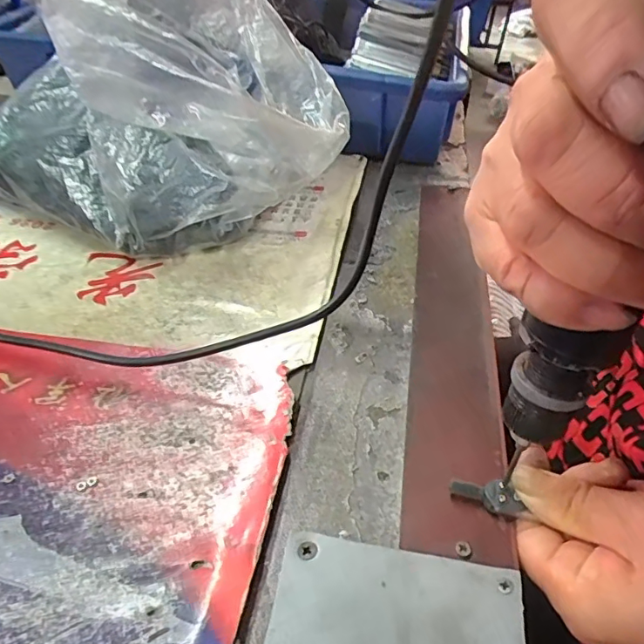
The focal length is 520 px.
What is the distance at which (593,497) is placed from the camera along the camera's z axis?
198mm

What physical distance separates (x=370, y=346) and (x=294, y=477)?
0.10 metres

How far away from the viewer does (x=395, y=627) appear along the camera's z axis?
0.19m

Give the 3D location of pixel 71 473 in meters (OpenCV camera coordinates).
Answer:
(-0.114, 0.070, 0.246)

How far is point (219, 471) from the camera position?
244 millimetres

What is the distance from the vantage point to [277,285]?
346 millimetres

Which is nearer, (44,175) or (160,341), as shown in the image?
(160,341)

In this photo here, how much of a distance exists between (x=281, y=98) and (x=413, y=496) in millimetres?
313

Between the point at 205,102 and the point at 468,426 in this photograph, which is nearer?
the point at 468,426

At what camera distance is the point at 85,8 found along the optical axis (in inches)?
13.05

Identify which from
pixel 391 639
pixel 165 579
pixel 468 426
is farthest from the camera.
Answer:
pixel 468 426

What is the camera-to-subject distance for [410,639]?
18.5cm

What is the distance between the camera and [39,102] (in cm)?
39.9

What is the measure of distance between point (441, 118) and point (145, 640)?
1.367 feet

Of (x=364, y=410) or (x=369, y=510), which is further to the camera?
(x=364, y=410)

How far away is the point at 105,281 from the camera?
34.9 cm

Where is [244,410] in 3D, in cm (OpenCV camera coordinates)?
(-3.9, 4.6, 26.9)

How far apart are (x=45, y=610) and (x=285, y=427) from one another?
11.9 cm

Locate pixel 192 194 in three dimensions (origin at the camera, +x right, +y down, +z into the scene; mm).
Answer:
(-80, -78, 335)

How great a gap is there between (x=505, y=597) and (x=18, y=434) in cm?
23.6

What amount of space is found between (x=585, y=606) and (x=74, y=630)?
189 millimetres

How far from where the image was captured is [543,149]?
126mm

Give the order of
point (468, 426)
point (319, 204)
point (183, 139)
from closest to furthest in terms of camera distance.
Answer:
1. point (468, 426)
2. point (183, 139)
3. point (319, 204)
